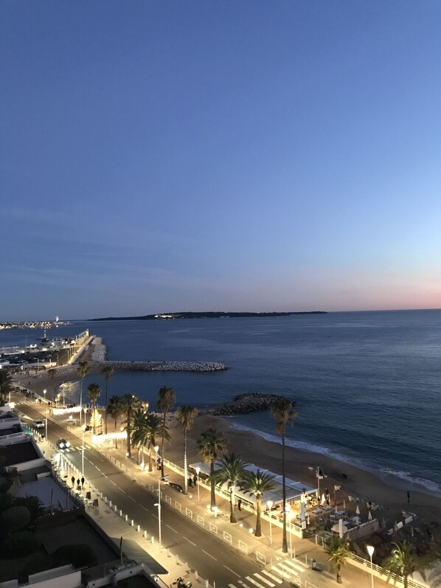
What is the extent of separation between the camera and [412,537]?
32.5 meters

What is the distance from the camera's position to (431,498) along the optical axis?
43.1m

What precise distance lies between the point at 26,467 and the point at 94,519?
36.9 feet

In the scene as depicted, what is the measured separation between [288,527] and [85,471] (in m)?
23.3

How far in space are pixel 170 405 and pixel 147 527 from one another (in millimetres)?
13708

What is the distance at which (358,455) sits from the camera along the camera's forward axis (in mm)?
56812

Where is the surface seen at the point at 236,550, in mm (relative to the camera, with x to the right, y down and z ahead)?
(1138, 18375, 28953)

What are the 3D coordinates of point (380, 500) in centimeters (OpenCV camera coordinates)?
(1699, 2188, 4272)

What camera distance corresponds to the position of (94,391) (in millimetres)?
59438

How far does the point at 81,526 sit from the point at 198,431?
134 ft

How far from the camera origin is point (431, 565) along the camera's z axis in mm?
23453

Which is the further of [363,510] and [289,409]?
[363,510]

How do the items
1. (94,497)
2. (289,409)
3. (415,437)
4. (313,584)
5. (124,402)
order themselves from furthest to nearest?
(415,437), (124,402), (94,497), (289,409), (313,584)

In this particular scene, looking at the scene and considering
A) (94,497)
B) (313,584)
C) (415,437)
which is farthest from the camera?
(415,437)

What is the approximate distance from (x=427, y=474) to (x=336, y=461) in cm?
1086

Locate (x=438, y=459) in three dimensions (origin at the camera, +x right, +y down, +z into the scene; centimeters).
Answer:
(2880, 2193, 5328)

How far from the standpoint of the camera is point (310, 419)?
73.9 meters

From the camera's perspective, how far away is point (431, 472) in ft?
165

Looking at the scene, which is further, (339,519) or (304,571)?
(339,519)

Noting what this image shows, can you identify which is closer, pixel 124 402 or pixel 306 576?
pixel 306 576

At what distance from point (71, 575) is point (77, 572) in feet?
0.91

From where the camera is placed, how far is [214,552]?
28562mm

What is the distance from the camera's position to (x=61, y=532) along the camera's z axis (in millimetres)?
28047
